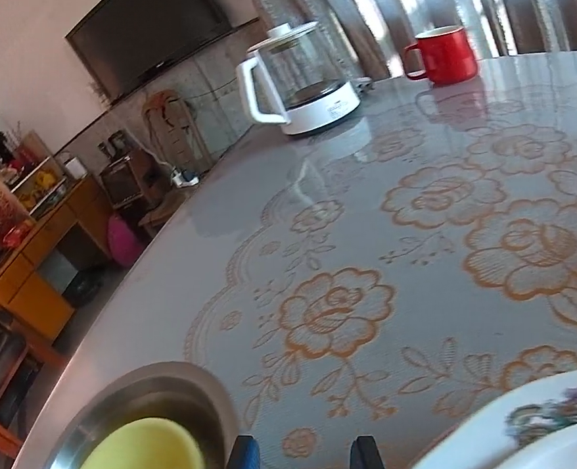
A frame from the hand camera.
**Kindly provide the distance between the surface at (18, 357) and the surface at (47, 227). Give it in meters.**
0.89 meters.

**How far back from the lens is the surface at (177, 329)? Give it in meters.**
0.36 meters.

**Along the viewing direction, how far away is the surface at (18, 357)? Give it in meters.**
2.06 meters.

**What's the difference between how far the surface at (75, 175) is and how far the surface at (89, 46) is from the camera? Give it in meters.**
0.71 meters.

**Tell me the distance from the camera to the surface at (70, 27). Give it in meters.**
2.06 meters.

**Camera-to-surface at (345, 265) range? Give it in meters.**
0.32 meters.

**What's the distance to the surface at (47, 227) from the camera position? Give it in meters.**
2.44 meters.

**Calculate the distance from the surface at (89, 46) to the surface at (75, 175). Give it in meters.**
1.07 meters.

